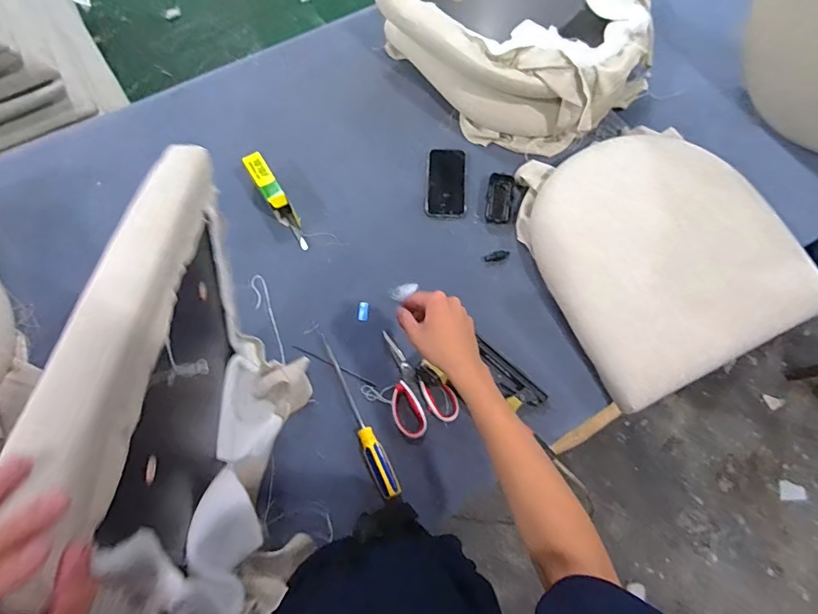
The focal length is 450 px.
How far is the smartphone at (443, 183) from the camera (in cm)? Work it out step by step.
Edges: (445, 149), (445, 217)
Actual size across the line of sight ≈ 13.8 cm
Size in the image = 217 - 149 = 68 px
Distance = focal length · actual size / size in the image = 450 · 13.8 / 68 = 91.3 cm
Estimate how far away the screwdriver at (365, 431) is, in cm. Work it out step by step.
Edges: (319, 334), (400, 497)
Actual size across the line of sight ≈ 29.9 cm
Size in the image = √((400 - 319)² + (497 - 334)²) = 182 px
Distance = focal length · actual size / size in the image = 450 · 29.9 / 182 = 73.9 cm
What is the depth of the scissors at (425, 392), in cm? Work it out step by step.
Edges: (382, 331), (427, 418)
Actual size across the line of sight ≈ 16.6 cm
Size in the image = √((427 - 382)² + (418 - 331)²) = 98 px
Distance = focal length · actual size / size in the image = 450 · 16.6 / 98 = 76.2 cm
